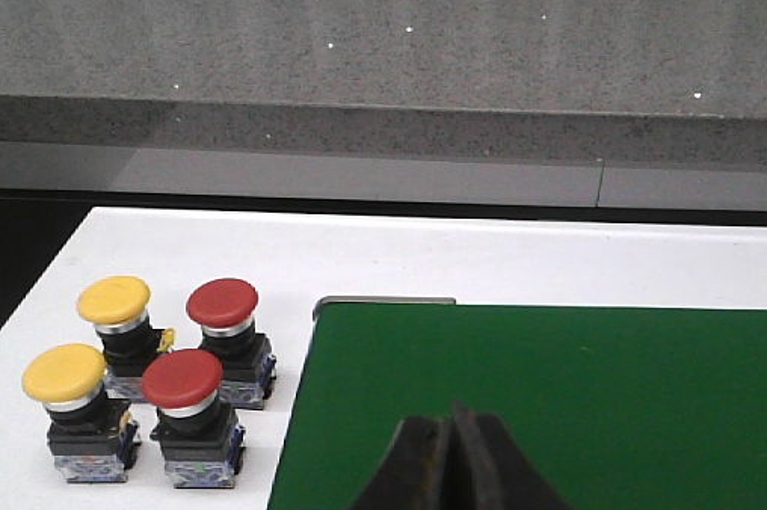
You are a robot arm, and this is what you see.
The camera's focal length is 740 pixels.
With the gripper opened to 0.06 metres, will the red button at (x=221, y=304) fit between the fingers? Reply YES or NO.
YES
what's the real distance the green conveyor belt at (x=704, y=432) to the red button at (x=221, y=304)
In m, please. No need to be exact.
0.26
